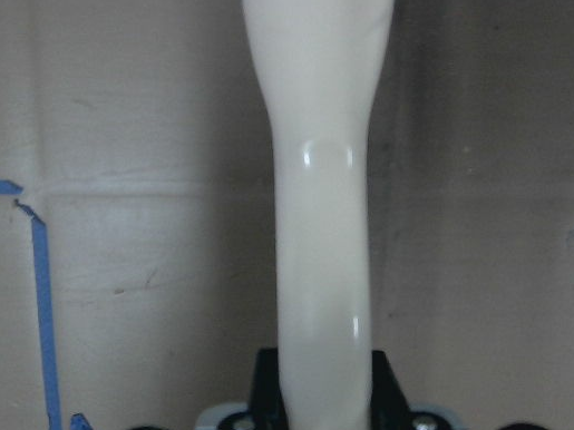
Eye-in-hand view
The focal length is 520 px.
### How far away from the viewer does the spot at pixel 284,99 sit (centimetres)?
14.3cm

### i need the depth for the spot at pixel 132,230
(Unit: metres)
0.353m

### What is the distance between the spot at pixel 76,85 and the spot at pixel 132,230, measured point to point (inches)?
4.0in

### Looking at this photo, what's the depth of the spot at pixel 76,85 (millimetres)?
328mm

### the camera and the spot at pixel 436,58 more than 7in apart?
yep

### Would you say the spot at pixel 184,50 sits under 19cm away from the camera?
nope

